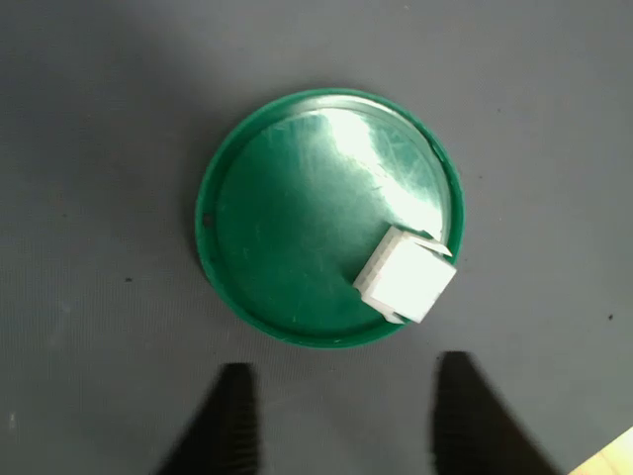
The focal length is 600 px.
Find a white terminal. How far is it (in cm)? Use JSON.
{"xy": [406, 276], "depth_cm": 19.9}
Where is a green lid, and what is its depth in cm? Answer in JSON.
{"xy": [307, 185], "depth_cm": 19.6}
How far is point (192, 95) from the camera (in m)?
0.190
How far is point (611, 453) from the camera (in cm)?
24.5
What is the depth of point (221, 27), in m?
0.185
